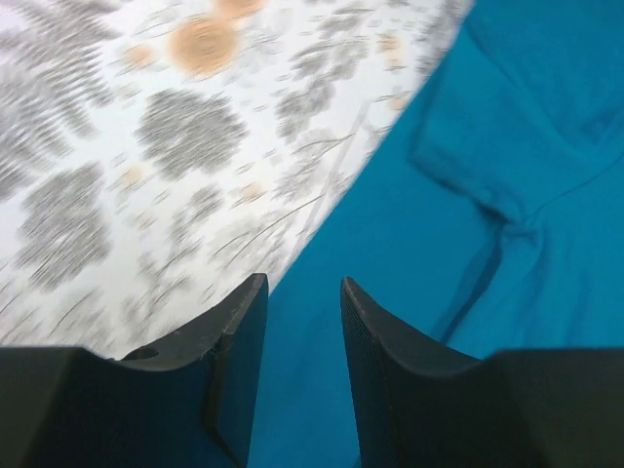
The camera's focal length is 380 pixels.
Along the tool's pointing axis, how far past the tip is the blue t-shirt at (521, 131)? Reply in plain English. About 11.5 centimetres, forward only.
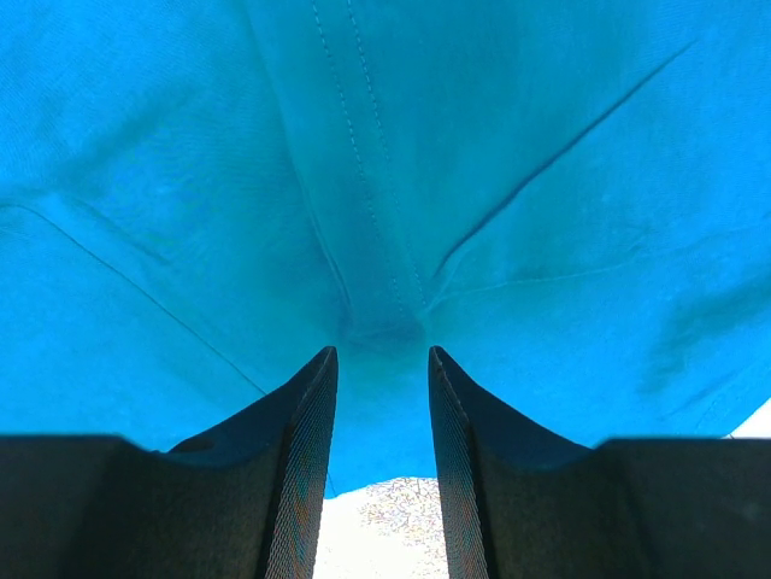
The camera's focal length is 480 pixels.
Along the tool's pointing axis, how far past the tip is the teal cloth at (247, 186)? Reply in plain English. About 2.5 centimetres, forward only.
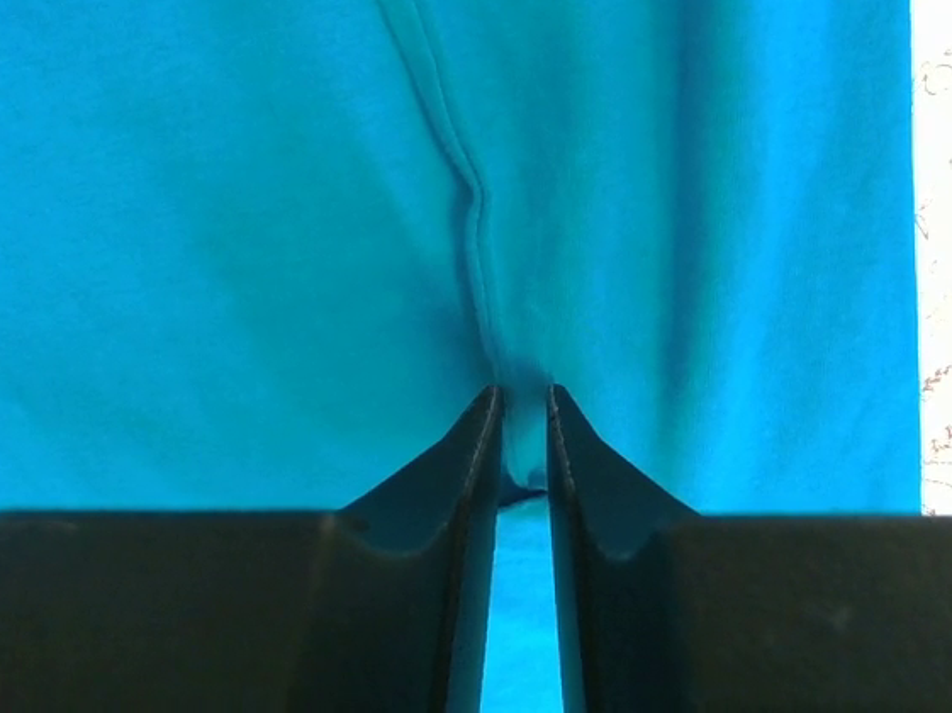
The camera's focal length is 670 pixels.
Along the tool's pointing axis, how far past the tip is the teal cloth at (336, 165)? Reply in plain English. About 2.5 centimetres, forward only.
